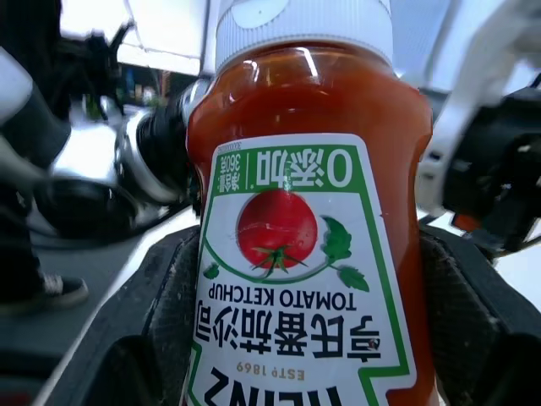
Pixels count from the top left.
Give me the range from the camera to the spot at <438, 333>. Maybe 0.073 metres.
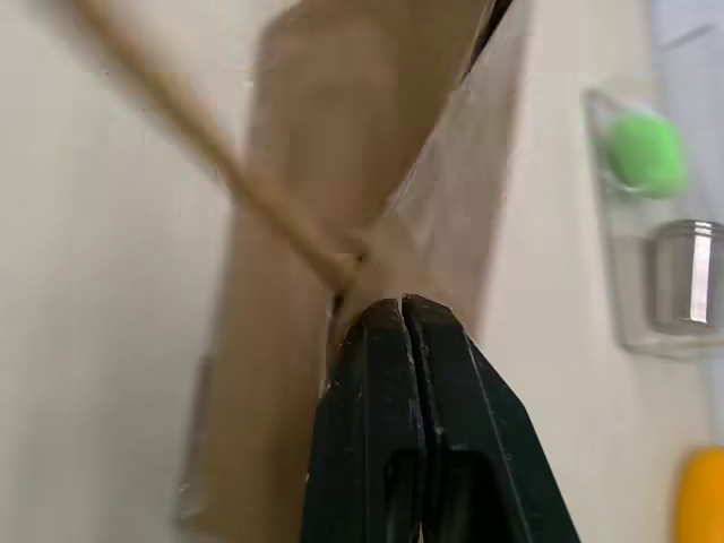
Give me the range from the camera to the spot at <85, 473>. Maybe 0.136 metres.
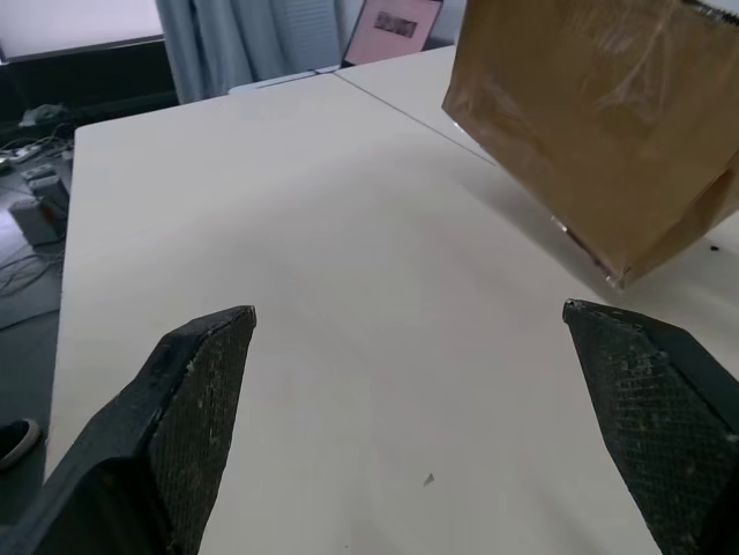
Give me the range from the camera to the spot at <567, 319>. Maybe 0.103 metres.
